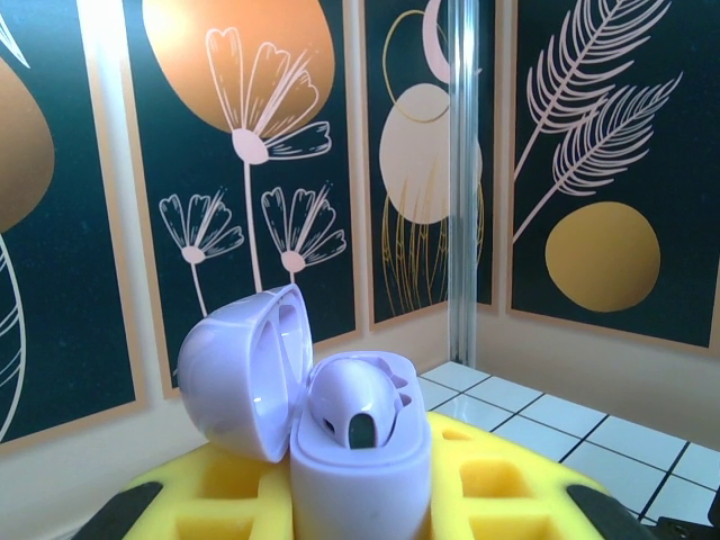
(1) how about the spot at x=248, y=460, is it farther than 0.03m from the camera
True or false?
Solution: true
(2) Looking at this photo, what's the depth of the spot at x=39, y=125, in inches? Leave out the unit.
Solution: 17.2
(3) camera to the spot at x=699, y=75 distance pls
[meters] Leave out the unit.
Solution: 0.584
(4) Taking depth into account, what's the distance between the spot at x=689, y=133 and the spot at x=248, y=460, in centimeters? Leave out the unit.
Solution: 74.3
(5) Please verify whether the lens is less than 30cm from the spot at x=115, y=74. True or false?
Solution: false
